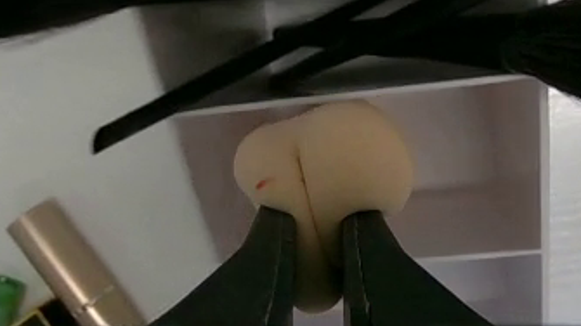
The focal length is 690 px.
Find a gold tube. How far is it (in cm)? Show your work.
Pixel: (61, 254)
Endpoints: (55, 291), (98, 257)
Span in the image = √((98 - 55)² + (291 - 257)²) = 55 px
Actual span ≈ 2.2 cm
Distance from the camera = focal length × actual span / span in the image = 690 × 2.2 / 55 = 27.6 cm
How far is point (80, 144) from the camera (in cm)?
29.9
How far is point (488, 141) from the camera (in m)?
0.27
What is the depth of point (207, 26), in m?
0.20
